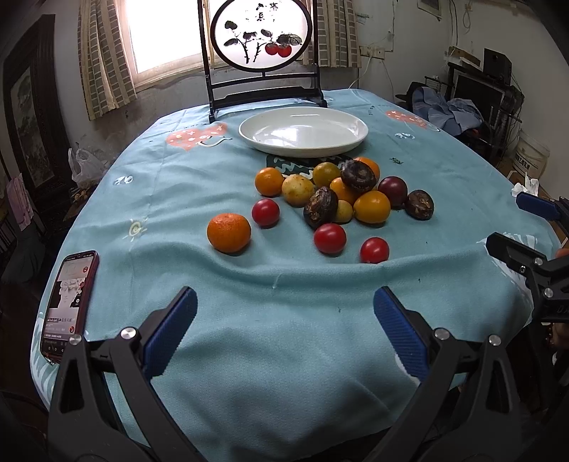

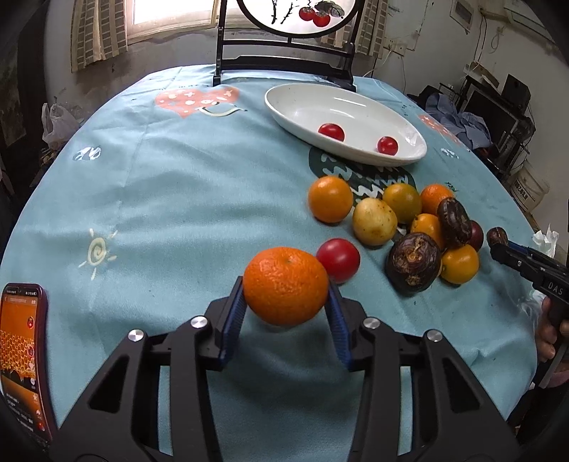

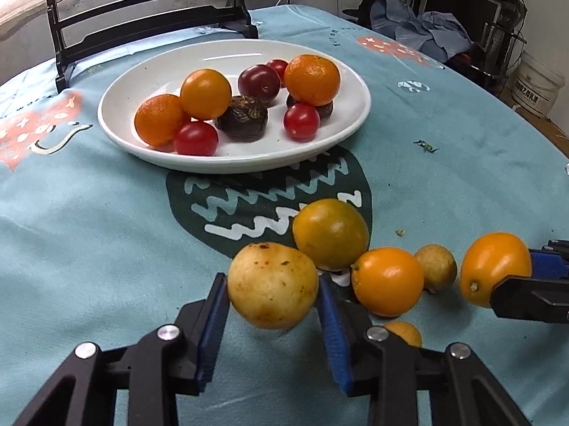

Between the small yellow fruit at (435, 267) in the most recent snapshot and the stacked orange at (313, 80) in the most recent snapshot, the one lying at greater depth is the stacked orange.
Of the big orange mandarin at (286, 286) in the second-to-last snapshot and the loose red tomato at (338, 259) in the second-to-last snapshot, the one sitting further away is the loose red tomato.
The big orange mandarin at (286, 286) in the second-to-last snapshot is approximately 43 mm in width.
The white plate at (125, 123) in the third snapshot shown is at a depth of 226 mm.
